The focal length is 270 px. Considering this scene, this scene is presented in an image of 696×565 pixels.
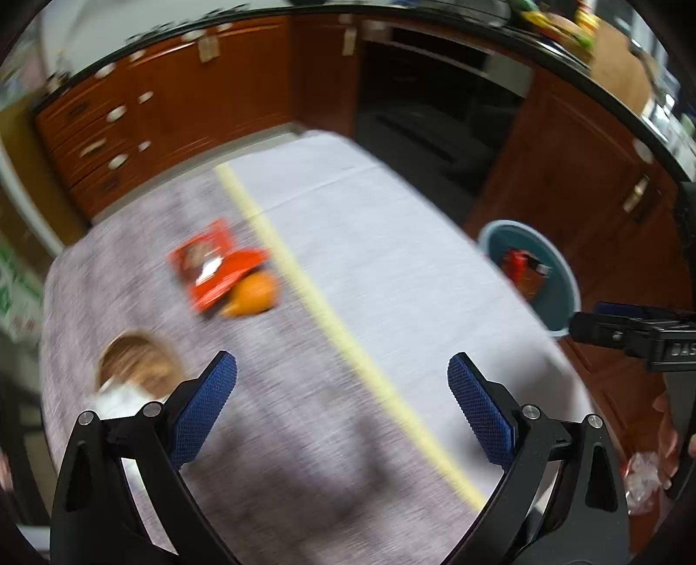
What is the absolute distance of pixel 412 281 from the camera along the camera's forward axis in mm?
267

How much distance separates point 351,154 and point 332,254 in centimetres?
20.9

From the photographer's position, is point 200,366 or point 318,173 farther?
point 318,173

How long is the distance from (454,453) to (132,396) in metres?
0.28

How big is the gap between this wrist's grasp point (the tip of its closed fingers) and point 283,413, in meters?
0.10

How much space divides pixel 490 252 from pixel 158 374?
21.33 inches

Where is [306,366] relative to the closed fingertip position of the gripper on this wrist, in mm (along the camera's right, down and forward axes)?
(-29, 35, 85)

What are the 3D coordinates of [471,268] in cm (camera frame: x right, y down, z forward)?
(15.0, -1.6, 28.2)

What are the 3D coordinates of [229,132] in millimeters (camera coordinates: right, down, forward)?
(-564, -765, 1124)

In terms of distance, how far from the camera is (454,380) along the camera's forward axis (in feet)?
0.32

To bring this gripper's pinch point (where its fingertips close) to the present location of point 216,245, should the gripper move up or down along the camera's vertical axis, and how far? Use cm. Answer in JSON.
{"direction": "up", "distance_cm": 7.0}

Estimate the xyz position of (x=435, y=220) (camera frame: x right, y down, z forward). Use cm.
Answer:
(12.1, -8.0, 32.0)

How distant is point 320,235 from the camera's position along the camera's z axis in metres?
0.29

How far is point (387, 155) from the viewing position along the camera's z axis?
3.006 feet

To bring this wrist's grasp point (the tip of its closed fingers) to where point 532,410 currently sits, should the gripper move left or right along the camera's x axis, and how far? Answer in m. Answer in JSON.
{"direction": "right", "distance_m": 0.060}

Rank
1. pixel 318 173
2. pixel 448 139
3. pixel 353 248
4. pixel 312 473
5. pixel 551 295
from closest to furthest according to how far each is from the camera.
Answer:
pixel 312 473, pixel 353 248, pixel 318 173, pixel 551 295, pixel 448 139

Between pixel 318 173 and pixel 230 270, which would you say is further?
pixel 318 173

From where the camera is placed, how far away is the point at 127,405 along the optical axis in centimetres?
16.3

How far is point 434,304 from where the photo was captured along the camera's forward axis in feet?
0.83

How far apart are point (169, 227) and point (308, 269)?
199 millimetres

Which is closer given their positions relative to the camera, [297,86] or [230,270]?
[230,270]

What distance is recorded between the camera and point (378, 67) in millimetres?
679

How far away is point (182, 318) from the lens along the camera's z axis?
227mm

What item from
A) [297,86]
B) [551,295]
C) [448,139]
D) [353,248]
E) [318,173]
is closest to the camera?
[353,248]

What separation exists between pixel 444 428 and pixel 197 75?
136.9cm

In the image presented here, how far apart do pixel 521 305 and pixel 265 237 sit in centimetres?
30.6

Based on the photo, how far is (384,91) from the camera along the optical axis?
73.2 centimetres
